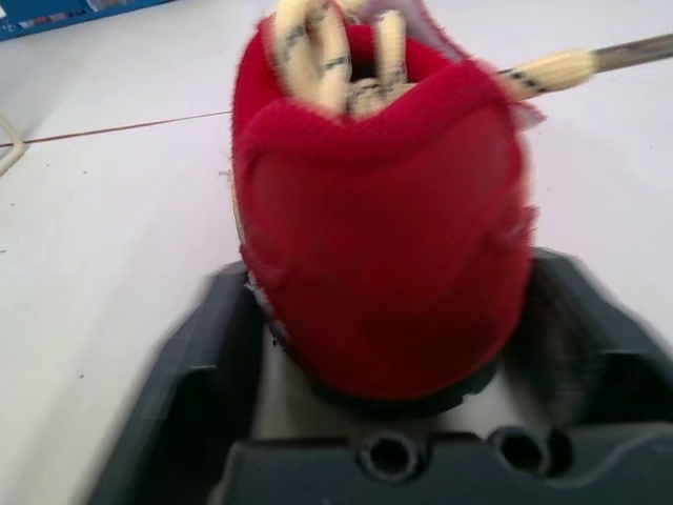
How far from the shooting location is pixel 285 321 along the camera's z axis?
0.071m

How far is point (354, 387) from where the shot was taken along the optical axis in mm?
72

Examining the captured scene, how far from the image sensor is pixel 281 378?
0.090 meters

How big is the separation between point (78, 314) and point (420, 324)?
0.343 ft

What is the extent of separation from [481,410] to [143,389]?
6.2 centimetres

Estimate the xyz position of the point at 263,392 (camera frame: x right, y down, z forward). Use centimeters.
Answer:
(-1.6, 3.1, 8.8)

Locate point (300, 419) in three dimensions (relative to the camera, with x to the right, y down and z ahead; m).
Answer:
(-0.007, 0.035, 0.084)

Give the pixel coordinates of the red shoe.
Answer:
[384,242]

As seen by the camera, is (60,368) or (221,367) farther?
(60,368)

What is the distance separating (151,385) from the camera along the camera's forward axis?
6.2cm

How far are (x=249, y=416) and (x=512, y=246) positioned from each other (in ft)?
0.186

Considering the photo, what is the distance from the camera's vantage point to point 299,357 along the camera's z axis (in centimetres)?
7.5

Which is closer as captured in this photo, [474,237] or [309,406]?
[474,237]

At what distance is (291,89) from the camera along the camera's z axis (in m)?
0.072

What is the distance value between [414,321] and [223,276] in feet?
0.131

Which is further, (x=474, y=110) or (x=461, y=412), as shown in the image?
(x=461, y=412)

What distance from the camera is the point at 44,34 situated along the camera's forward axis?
0.363 meters

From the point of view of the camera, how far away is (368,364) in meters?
0.068
